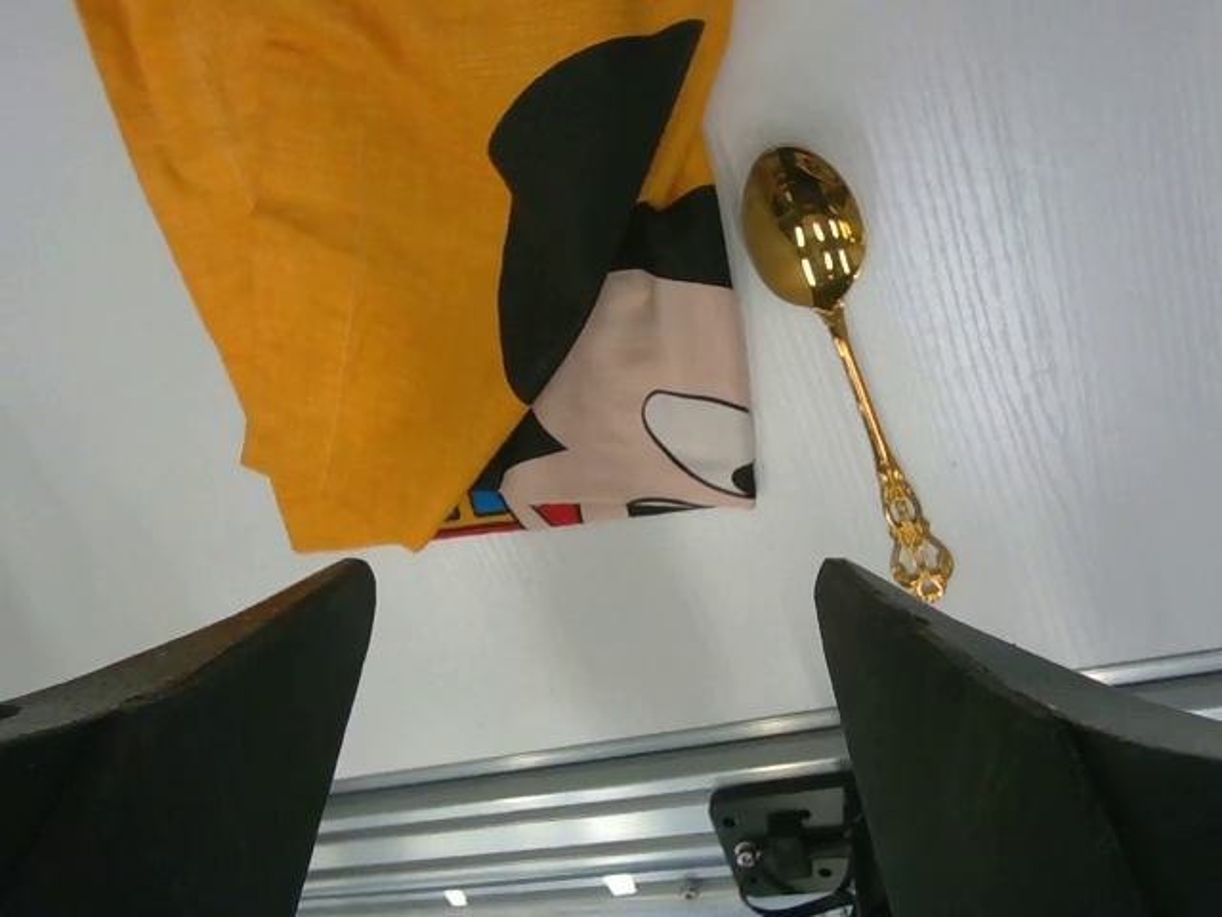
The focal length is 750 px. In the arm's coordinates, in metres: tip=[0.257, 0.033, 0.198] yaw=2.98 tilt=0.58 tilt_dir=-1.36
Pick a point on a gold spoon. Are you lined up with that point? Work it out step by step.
Gold spoon: pixel (804, 228)
Spot straight below the gripper: (696, 374)
Error right in the picture ~ 0.039 m
Error up in the picture ~ 0.061 m
Picture right, in the arm's axes = (cos(yaw), sin(yaw)) = (cos(2.98), sin(2.98)) = (-0.987, 0.161)
Picture up, in the arm's axes = (-sin(yaw), cos(yaw)) = (-0.161, -0.987)
Move = error right * picture right + error up * picture up = 0.039 * (-0.987, 0.161) + 0.061 * (-0.161, -0.987) = (-0.048, -0.054) m
Target = tip + move = (0.257, 0.033) + (-0.048, -0.054) = (0.209, -0.021) m
Length of the move = sqrt((-0.048)**2 + (-0.054)**2) = 0.072 m
Lined up (within 0.02 m)? 0.072 >= 0.02, so no
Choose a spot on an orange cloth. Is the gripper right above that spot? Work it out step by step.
Orange cloth: pixel (308, 134)
Spot straight below the gripper: (696, 374)
Error right in the picture ~ -0.169 m
Error up in the picture ~ 0.094 m
Picture right, in the arm's axes = (cos(yaw), sin(yaw)) = (cos(2.98), sin(2.98)) = (-0.987, 0.161)
Picture up, in the arm's axes = (-sin(yaw), cos(yaw)) = (-0.161, -0.987)
Move = error right * picture right + error up * picture up = -0.169 * (-0.987, 0.161) + 0.094 * (-0.161, -0.987) = (0.152, -0.120) m
Target = tip + move = (0.257, 0.033) + (0.152, -0.120) = (0.409, -0.087) m
Length of the move = sqrt(0.152**2 + (-0.120)**2) = 0.194 m
Lined up (within 0.02 m)? 0.194 >= 0.02, so no
